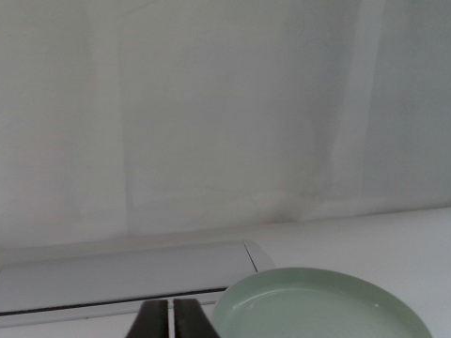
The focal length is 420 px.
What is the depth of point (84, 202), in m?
0.564
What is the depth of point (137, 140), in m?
0.537
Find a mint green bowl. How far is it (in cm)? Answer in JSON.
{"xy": [318, 305], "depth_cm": 43.6}
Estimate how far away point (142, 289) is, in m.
0.474
